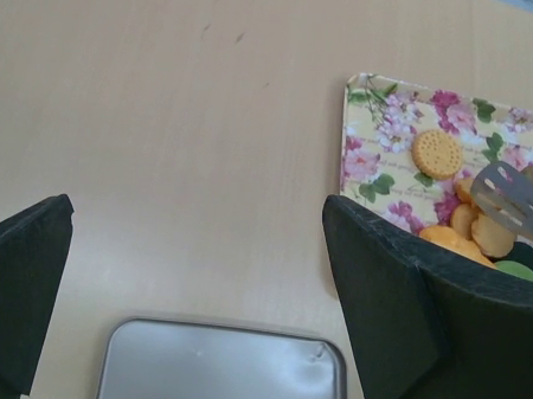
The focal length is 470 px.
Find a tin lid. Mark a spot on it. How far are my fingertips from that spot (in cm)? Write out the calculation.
Where the fingertips would meet: pixel (197, 204), depth ≈ 14.9 cm
Tin lid: pixel (218, 378), depth ≈ 34.1 cm
Forward = object depth − fingertip depth = 34.1 − 14.9 = 19.2 cm
Right of the fingertips ≈ 0.8 cm
Down from the fingertips ≈ 15.0 cm
Straight-line distance = √(forward² + right² + down²) = √(19.2² + 0.8² + 15.0²) = 24.4 cm
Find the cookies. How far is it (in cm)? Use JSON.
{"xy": [437, 153], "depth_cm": 43.0}
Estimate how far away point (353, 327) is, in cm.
12.4
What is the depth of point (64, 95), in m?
0.394
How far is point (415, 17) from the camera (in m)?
0.501
